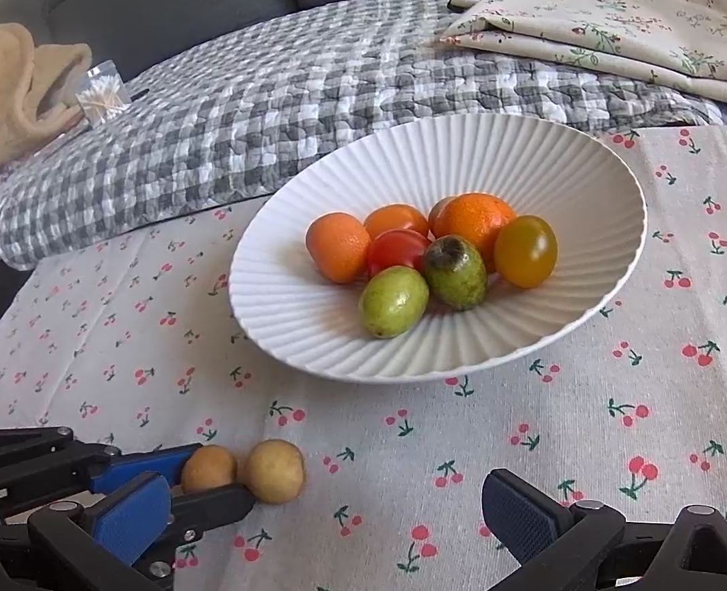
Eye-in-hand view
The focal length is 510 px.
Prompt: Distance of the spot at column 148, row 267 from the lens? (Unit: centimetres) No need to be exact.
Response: 40 centimetres.

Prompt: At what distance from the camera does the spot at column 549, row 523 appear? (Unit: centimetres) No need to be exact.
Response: 9 centimetres.

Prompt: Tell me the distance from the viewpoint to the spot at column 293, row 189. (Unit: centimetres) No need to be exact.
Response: 32 centimetres.

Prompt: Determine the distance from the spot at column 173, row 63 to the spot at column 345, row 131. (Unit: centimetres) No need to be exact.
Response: 60 centimetres.

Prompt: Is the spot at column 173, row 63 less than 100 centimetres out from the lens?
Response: Yep.

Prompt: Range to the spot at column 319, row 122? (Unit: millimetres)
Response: 391 millimetres.

